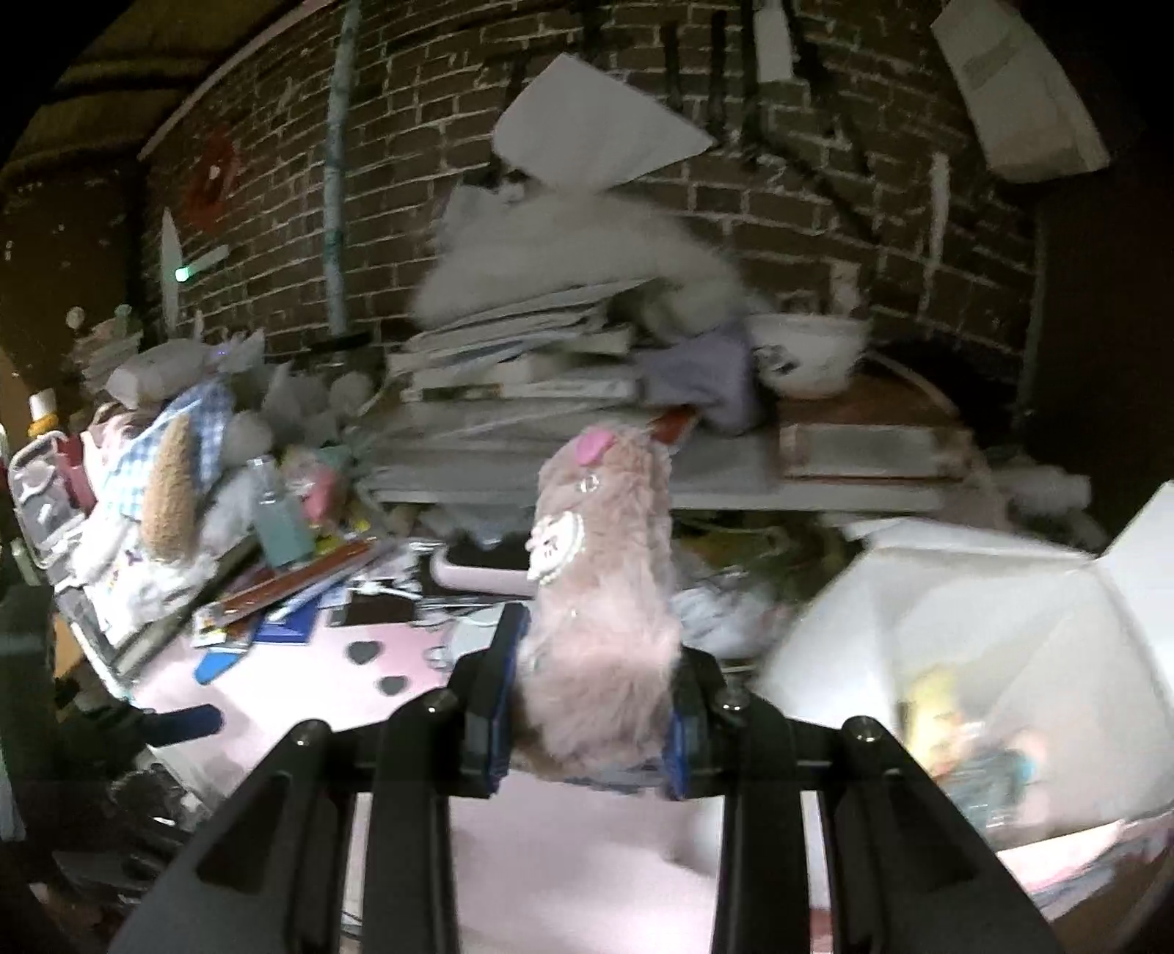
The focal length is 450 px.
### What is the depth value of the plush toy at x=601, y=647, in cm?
~9.2 cm

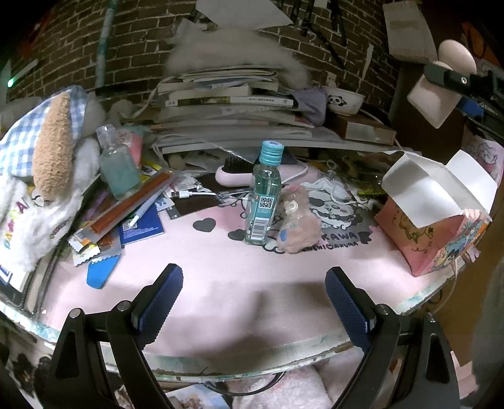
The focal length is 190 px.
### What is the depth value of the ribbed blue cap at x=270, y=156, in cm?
~17.2 cm

